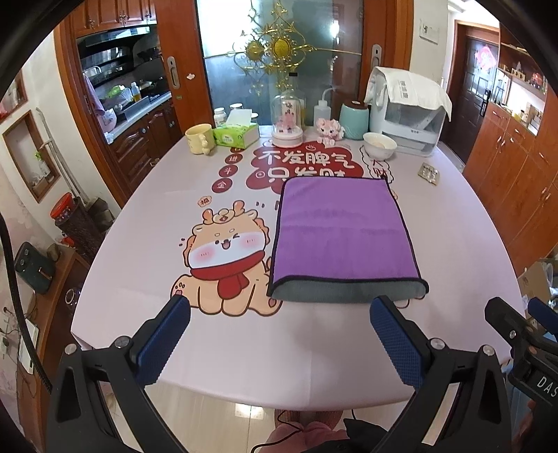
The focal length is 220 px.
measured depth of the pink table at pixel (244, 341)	0.31 m.
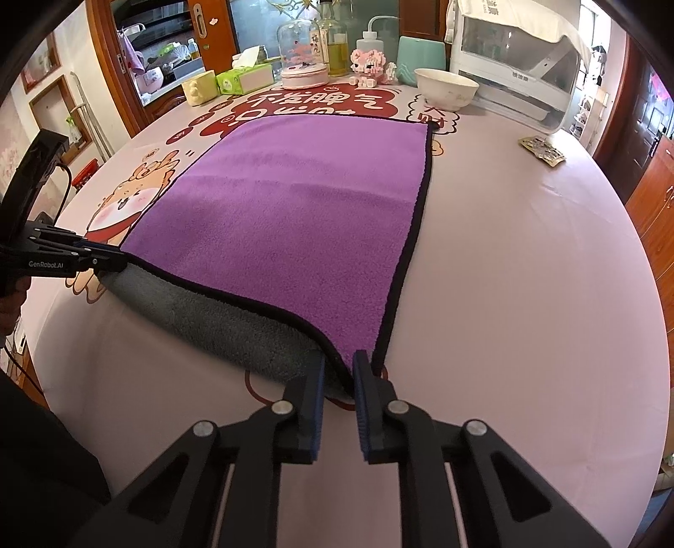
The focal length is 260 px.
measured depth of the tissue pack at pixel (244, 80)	0.42 m.
